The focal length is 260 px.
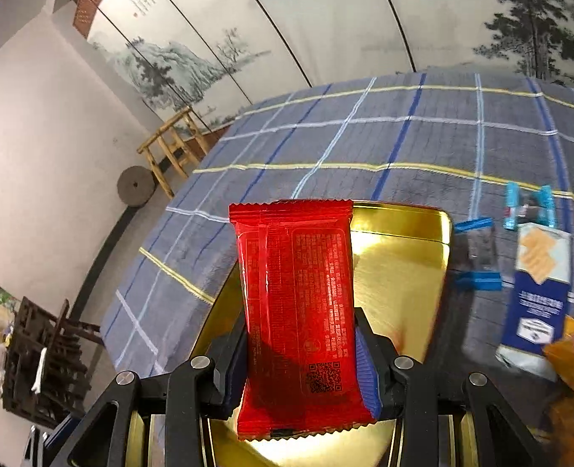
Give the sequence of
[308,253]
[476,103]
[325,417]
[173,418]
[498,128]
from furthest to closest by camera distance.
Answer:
[476,103] → [498,128] → [308,253] → [325,417] → [173,418]

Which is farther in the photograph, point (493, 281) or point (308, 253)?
point (493, 281)

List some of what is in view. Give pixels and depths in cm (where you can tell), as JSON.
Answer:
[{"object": "blue cracker pack", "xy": [537, 285]}, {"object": "tin", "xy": [401, 264], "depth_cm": 20.6}, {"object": "red snack packet", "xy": [300, 310], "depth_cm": 10.6}]

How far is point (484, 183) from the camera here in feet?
0.66

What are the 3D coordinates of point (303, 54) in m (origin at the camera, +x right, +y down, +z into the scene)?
(0.061, -0.786, 0.939)

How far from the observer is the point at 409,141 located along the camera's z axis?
28.6 centimetres

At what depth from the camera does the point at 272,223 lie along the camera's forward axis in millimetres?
126

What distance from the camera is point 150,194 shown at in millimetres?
2757

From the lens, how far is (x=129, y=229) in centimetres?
261.1

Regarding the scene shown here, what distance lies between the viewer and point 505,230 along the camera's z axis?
16.7 centimetres

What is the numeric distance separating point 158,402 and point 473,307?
20.5 centimetres

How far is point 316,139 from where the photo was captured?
38.9 centimetres

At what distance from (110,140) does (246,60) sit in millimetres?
2203

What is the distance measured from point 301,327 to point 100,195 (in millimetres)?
3197

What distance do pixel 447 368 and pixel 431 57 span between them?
1003 millimetres

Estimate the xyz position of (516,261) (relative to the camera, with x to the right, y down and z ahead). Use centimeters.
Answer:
(18.7, 2.0, 14.9)

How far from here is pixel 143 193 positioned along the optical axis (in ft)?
8.83

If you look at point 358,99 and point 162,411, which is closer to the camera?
point 162,411
